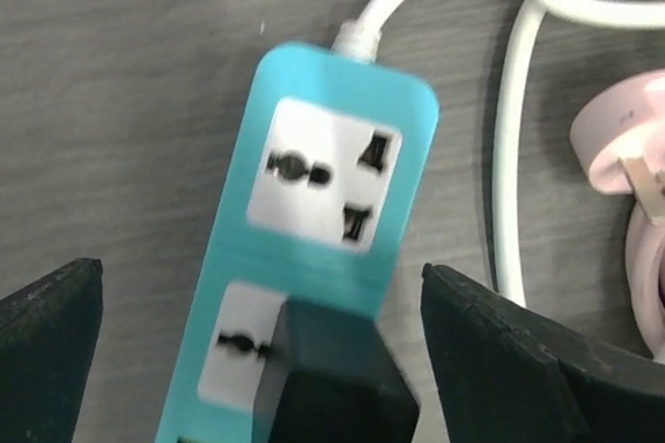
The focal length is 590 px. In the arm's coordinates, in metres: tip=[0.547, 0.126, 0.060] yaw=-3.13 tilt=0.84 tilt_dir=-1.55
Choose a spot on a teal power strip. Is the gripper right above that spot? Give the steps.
Teal power strip: pixel (323, 269)
Where the gripper would land: (260, 271)
Offset right in the image: about 0.016 m
Offset up in the image: about 0.001 m
Image right, in the arm's axes = (cos(yaw), sin(yaw)) = (cos(-3.13), sin(-3.13)) = (-1.000, -0.012)
Image up, in the arm's axes = (-sin(yaw), cos(yaw)) = (0.012, -1.000)
Move = offset right * image right + offset up * image up = 0.016 * (-1.000, -0.012) + 0.001 * (0.012, -1.000) = (-0.016, -0.001) m
New position = tip + move = (0.547, 0.126) + (-0.016, -0.001) = (0.531, 0.125) m
Length of the move = sqrt((-0.016)^2 + (-0.001)^2) = 0.016 m
Lined up (within 0.02 m)? 0.016 < 0.02, so yes
